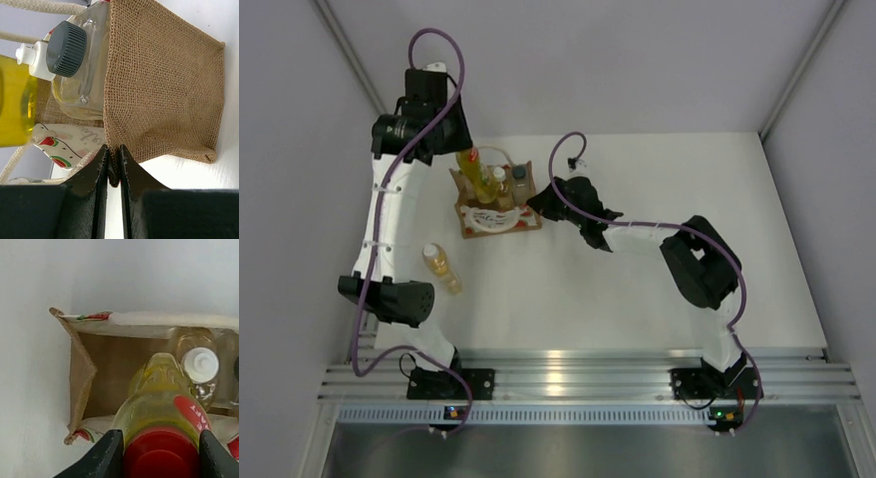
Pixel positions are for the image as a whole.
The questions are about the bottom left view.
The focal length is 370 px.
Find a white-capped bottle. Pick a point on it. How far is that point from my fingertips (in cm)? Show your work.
Where the fingertips would meet: pixel (159, 438), depth ≈ 14.9 cm
White-capped bottle: pixel (200, 364), depth ≈ 31.0 cm
Forward = object depth − fingertip depth = 31.0 − 14.9 = 16.1 cm
Right of the fingertips ≈ 3.6 cm
Down from the fingertips ≈ -4.1 cm
Distance = √(forward² + right² + down²) = √(16.1² + 3.6² + (-4.1)²) = 17.0 cm
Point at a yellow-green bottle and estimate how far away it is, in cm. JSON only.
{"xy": [150, 407], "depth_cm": 15.8}
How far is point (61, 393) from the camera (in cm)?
48.5
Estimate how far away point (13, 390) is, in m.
0.479
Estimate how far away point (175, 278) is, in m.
0.502
